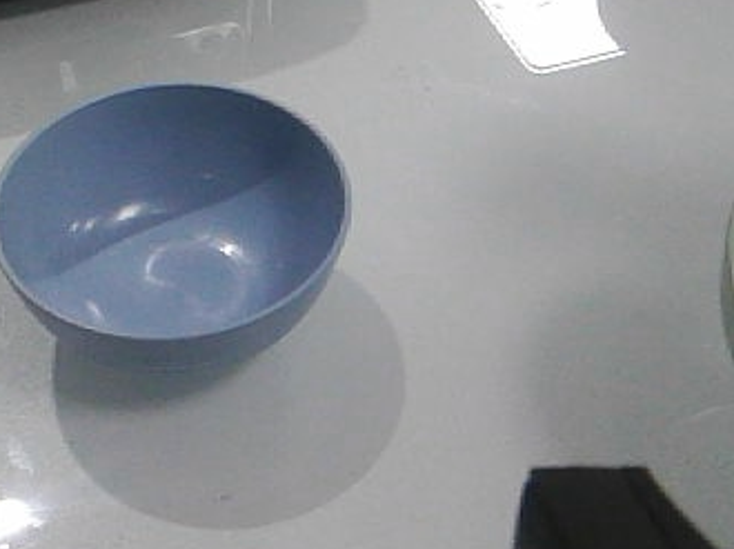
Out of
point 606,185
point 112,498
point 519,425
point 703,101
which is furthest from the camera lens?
point 703,101

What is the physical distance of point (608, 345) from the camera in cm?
43.9

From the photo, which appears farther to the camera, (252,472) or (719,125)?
(719,125)

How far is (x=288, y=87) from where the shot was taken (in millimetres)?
534

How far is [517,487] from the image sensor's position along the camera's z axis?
39.5cm

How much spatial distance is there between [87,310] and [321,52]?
19.9cm

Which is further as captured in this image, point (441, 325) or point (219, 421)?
point (441, 325)

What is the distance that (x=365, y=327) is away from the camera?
1.437 feet

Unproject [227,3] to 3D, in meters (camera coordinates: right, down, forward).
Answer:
(-0.074, -0.145, 0.577)

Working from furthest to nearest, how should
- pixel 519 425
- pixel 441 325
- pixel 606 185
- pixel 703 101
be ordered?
pixel 703 101 > pixel 606 185 > pixel 441 325 > pixel 519 425

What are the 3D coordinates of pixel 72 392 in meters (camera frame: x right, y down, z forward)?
(-0.113, 0.045, 0.410)

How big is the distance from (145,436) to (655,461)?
0.184m

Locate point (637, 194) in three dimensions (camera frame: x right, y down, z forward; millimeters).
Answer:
(117, -35, 495)

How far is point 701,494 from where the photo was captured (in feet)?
1.303

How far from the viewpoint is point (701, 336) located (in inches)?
17.48

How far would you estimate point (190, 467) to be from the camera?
39.2cm

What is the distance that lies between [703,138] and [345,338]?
20.2 cm

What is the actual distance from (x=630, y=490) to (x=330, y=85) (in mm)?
448

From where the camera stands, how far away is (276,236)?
445 mm

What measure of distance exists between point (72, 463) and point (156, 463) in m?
0.031

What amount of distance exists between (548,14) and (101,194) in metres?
0.263

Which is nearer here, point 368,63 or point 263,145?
point 263,145

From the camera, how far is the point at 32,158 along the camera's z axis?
1.371 ft
